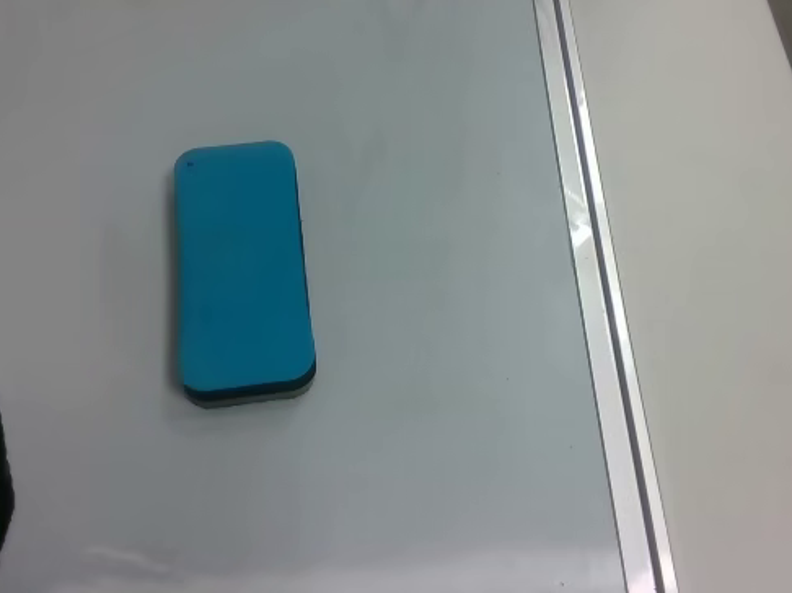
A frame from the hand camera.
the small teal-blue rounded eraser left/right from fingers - Left 6.0 cm
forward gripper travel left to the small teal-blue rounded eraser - 24.2 cm
